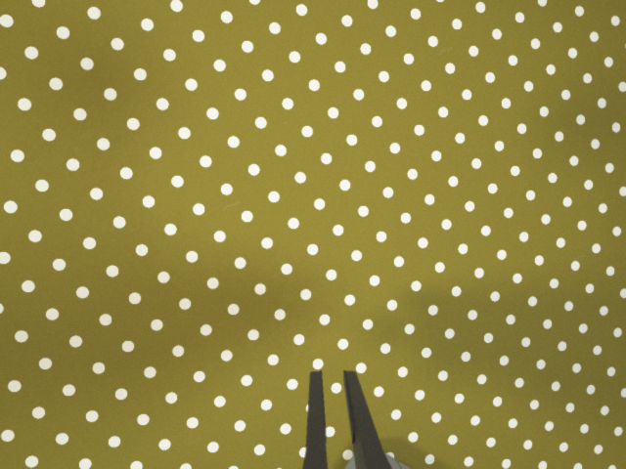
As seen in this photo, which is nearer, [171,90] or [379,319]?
[171,90]

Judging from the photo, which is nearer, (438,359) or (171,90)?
(171,90)

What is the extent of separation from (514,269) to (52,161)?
0.896ft

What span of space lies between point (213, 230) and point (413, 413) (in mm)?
164

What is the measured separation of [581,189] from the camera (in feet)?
0.860

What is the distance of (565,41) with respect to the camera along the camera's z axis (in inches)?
10.07

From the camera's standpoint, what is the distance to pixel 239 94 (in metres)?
0.225

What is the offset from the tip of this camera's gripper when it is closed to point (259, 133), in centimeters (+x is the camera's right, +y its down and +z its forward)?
(-3.7, -10.6, 8.6)

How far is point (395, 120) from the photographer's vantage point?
9.46 inches

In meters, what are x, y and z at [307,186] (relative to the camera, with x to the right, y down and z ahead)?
(-0.003, -0.028, 0.233)

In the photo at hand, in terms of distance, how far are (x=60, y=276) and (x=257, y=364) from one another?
0.116 m

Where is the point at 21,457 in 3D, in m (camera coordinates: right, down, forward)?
(-0.155, 0.118, 0.215)

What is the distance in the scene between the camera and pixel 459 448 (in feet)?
0.840

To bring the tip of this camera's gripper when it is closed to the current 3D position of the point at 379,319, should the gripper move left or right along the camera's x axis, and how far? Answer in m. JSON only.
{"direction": "right", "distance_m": 0.033}

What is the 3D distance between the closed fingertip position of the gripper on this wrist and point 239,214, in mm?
116

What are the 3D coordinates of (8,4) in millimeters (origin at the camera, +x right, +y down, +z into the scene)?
(-154, -116, 205)

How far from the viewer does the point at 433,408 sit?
0.827 feet

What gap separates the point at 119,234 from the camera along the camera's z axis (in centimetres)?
21.8

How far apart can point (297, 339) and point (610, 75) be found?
0.260 meters

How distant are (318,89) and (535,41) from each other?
14.2cm

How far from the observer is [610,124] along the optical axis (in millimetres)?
263

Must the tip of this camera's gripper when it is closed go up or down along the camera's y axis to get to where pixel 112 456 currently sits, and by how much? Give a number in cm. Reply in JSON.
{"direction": "down", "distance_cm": 7.3}

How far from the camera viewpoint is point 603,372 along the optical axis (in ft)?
0.888
